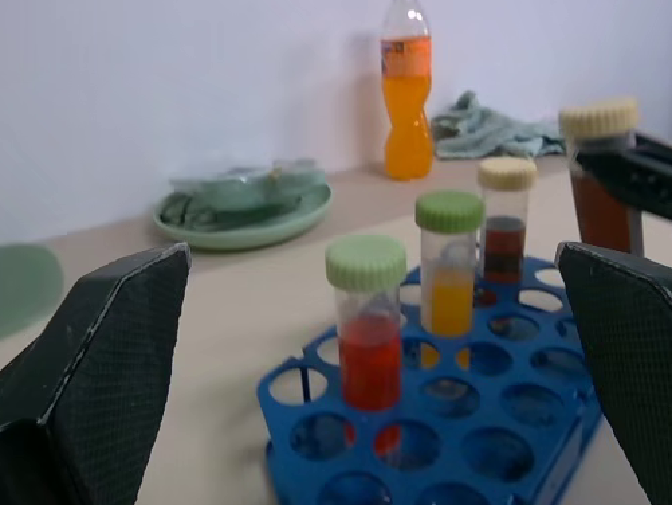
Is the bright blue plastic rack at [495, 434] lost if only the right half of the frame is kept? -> no
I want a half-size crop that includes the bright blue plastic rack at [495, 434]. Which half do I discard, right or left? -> left
